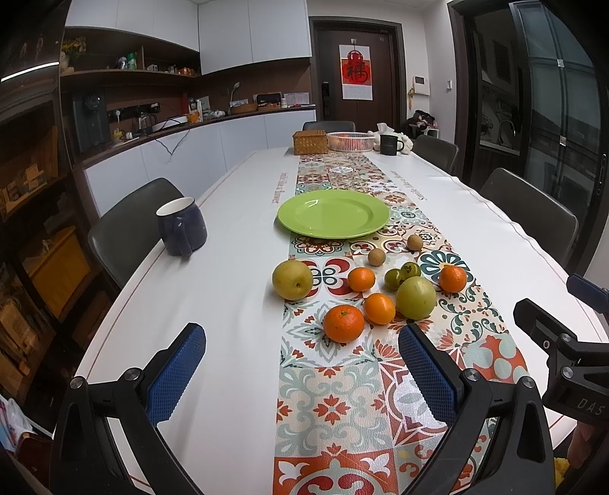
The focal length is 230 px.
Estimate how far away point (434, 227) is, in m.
0.41
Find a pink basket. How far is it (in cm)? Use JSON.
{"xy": [339, 141], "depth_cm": 102.6}
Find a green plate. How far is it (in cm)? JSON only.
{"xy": [326, 213], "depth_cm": 47.3}
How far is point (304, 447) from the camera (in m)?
0.15
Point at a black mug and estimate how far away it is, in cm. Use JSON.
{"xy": [390, 148], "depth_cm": 95.0}
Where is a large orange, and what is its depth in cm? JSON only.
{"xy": [343, 322], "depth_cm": 22.0}
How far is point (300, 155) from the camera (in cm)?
101.7
